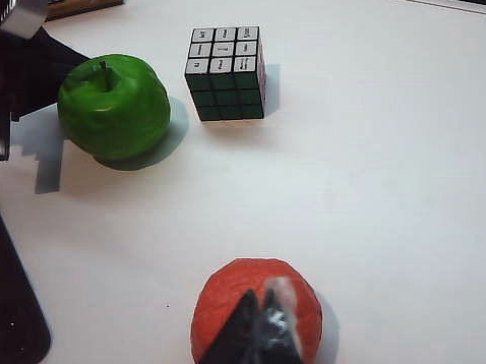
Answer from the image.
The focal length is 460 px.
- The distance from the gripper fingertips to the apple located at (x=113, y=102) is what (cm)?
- Around 27.1 centimetres to the apple located at (x=113, y=102).
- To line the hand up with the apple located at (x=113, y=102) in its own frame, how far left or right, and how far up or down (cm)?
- To line the gripper up with the apple located at (x=113, y=102) in its own frame, it should move 13.3 centimetres left and 8.1 centimetres down.
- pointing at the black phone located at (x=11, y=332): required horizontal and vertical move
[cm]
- The offset is 17.8 centimetres left and 18.4 centimetres down.
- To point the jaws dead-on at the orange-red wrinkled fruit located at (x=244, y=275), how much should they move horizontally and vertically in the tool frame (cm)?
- To center the orange-red wrinkled fruit located at (x=244, y=275) on the tool axis, the gripper moves 2.6 centimetres left and 12.1 centimetres down.
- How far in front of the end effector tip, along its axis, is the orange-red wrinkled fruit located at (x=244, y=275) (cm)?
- 10.6 centimetres in the pointing direction.
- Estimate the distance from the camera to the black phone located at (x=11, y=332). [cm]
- 29.0 centimetres.
